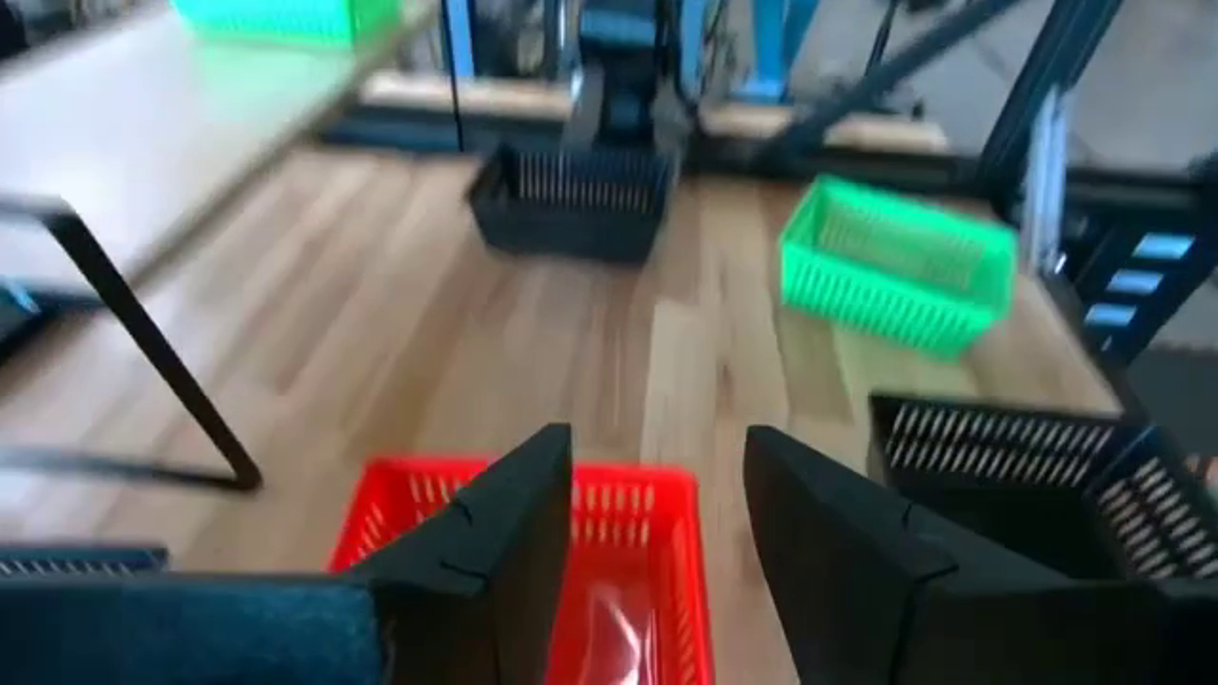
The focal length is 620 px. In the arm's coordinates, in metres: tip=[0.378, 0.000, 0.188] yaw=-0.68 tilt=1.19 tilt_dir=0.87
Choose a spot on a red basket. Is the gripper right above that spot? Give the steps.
Red basket: at (632, 628)
Spot straight below the gripper: below the picture
Gap right in the picture ~ 0.007 m
Gap up in the picture ~ 0.062 m
Picture right, in the arm's axes = (cos(yaw), sin(yaw)) = (cos(-0.68), sin(-0.68)) = (0.778, -0.629)
Picture up, in the arm's axes = (-sin(yaw), cos(yaw)) = (0.629, 0.778)
Move = gap right * picture right + gap up * picture up = 0.007 * (0.778, -0.629) + 0.062 * (0.629, 0.778) = (0.044, 0.044) m
Goal = tip + move = (0.378, 0.000) + (0.044, 0.044) = (0.422, 0.044) m
Length of the move = sqrt(0.044**2 + 0.044**2) = 0.062 m
Lined up (within 0.02 m)? 0.062 >= 0.02, so no
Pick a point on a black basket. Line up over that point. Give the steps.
Black basket: at (1072, 486)
Spot straight below the gripper: below the picture
Gap right in the picture ~ 0.268 m
Gap up in the picture ~ 0.146 m
Picture right, in the arm's axes = (cos(yaw), sin(yaw)) = (cos(-0.68), sin(-0.68)) = (0.778, -0.629)
Picture up, in the arm's axes = (-sin(yaw), cos(yaw)) = (0.629, 0.778)
Move = gap right * picture right + gap up * picture up = 0.268 * (0.778, -0.629) + 0.146 * (0.629, 0.778) = (0.300, -0.055) m
Goal = tip + move = (0.378, 0.000) + (0.300, -0.055) = (0.678, -0.055) m
Length of the move = sqrt(0.300**2 + (-0.055)**2) = 0.305 m
Lined up already (within 0.02 m)? 0.305 >= 0.02, so no
